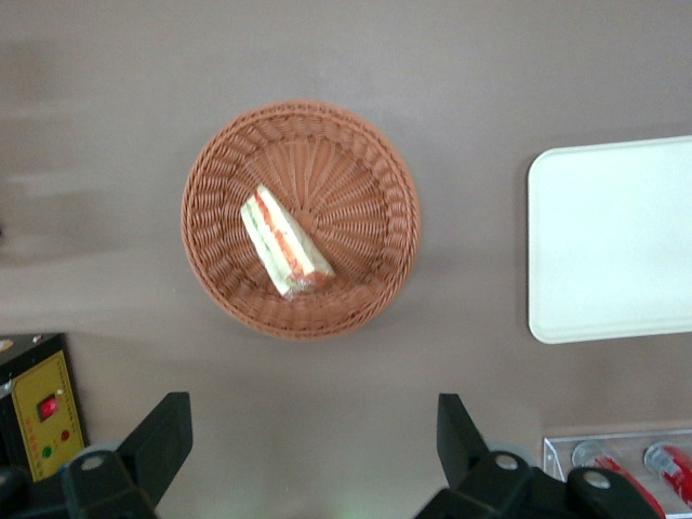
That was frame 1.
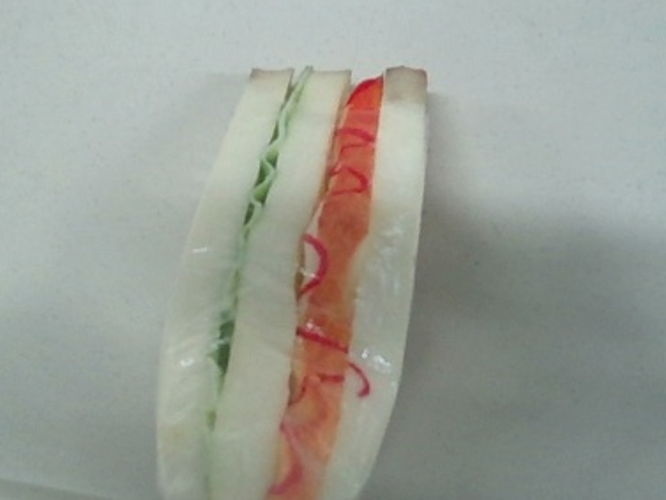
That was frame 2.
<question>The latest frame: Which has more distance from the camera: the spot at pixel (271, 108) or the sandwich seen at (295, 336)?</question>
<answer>The spot at pixel (271, 108) lies farther out.</answer>
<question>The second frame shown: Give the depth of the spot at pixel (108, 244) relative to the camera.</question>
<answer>It's roughly 21.8 centimetres from the lens.</answer>
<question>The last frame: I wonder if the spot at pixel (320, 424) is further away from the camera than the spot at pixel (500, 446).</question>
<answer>no</answer>
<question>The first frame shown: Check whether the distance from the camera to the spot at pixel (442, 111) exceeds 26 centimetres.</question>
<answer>yes</answer>
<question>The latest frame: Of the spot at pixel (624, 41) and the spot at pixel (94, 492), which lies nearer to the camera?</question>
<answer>The spot at pixel (624, 41) is closer.</answer>
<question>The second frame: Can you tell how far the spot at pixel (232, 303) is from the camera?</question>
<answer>About 13.7 centimetres from the camera.</answer>
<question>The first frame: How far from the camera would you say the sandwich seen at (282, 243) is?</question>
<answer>I'd estimate 47.6 centimetres.</answer>
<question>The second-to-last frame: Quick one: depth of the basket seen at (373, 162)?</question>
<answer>Looks like 52.0 centimetres.</answer>
